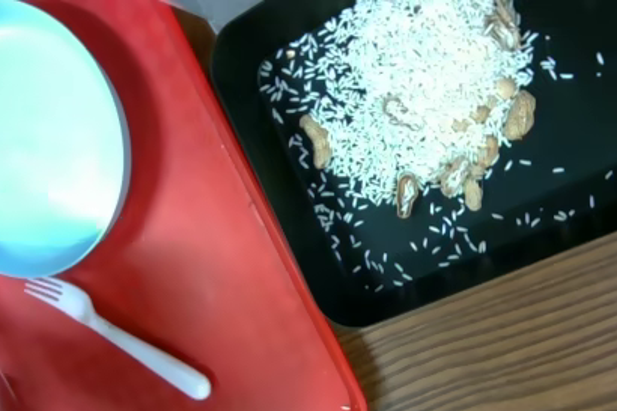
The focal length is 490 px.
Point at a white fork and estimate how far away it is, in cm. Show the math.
Location: (51, 291)
Edge pixels: (35, 279), (210, 390)
Size in the image = √((210 − 35)² + (390 − 279)²) = 207 px
Real size ≈ 16.0 cm
Depth = focal length × real size / size in the image = 490 × 16.0 / 207 = 37.9 cm
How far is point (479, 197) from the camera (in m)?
0.29
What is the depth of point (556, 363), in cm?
30.7
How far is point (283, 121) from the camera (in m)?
0.31
